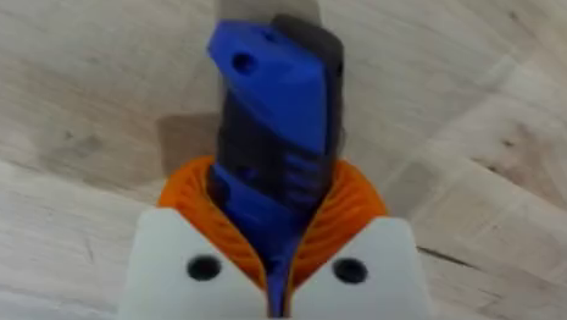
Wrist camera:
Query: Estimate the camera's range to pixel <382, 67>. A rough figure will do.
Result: 0.18 m
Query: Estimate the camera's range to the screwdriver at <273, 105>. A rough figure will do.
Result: 0.16 m
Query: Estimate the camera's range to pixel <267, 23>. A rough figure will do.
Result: 0.16 m
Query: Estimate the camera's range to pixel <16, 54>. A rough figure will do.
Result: 0.15 m
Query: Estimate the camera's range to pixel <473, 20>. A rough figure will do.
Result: 0.17 m
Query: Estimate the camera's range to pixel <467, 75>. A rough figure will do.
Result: 0.19 m
